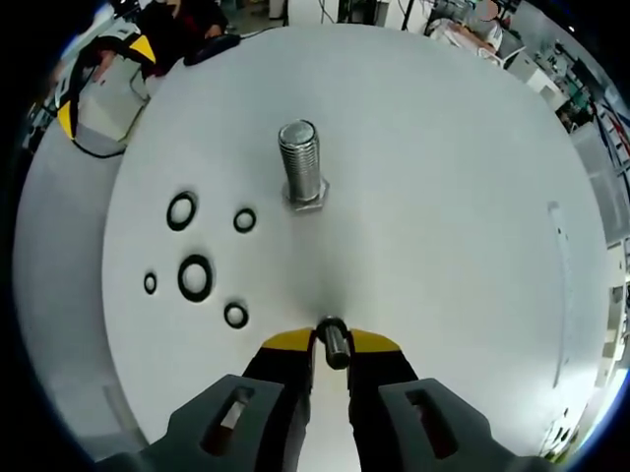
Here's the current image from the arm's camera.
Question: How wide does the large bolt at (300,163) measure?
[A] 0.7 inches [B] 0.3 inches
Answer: A

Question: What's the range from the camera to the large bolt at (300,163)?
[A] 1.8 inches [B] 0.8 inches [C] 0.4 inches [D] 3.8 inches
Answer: D

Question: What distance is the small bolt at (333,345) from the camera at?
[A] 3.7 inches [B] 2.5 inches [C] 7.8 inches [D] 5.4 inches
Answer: A

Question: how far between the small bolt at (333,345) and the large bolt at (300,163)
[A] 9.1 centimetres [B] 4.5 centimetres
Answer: A

